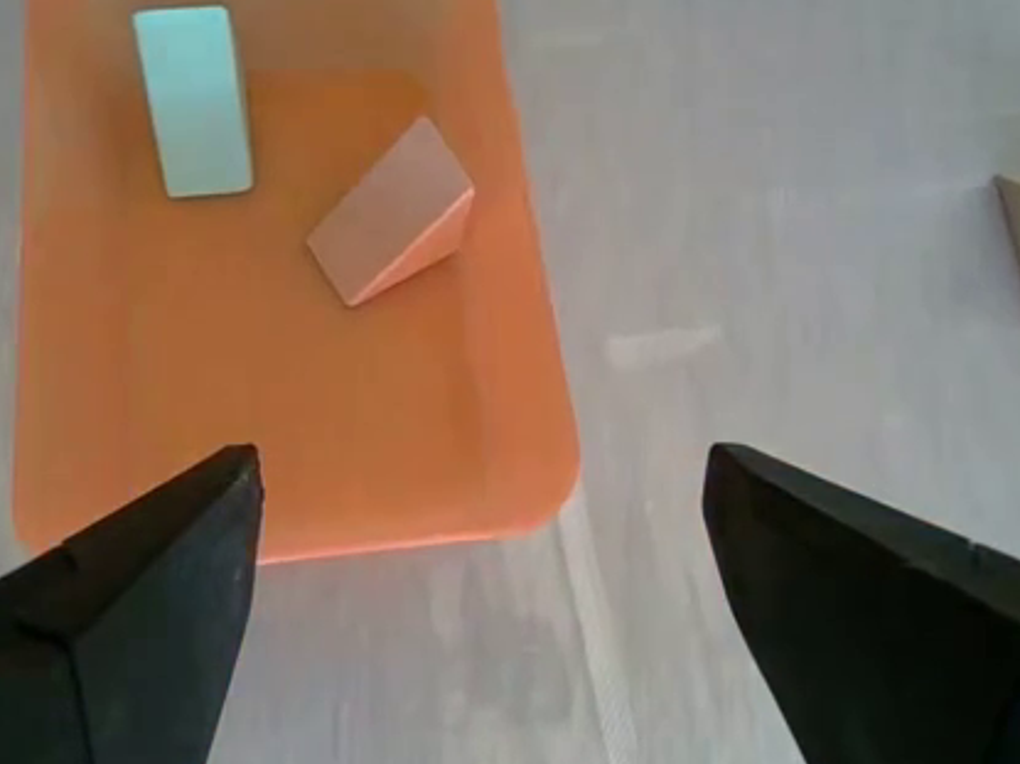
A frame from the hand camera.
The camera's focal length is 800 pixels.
Query: Is a finger opening of 1 cm wide enough for the light blue block @ (190, 101)?
Options: Yes | No
Result: No
Query: which way does the light blue block @ (190, 101) need to move to get to the tan wedge? left or right?
Options: right | left
Result: right
Query: Is the tan wedge too wide for a 2.5 cm grip?
Options: Yes | No
Result: Yes
